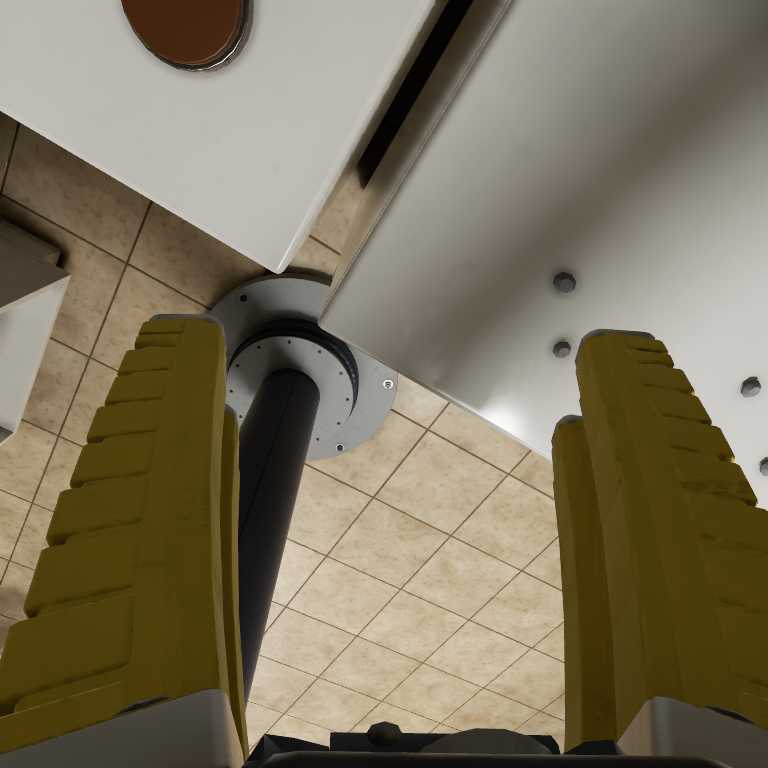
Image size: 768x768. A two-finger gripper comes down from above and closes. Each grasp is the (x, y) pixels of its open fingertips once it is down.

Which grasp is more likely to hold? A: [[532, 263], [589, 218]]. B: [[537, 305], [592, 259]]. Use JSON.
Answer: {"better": "B", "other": "misses"}

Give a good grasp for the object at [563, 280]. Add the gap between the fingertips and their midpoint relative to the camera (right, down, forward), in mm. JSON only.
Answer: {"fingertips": [[543, 296], [583, 265]], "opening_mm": 35, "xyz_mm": [133, -76, 368]}

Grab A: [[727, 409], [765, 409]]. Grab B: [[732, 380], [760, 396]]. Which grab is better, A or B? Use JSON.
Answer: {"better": "B", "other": "misses"}

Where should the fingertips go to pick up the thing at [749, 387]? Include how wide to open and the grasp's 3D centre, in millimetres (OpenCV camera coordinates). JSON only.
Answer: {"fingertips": [[729, 386], [767, 389]], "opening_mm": 32, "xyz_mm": [301, 3, 409]}

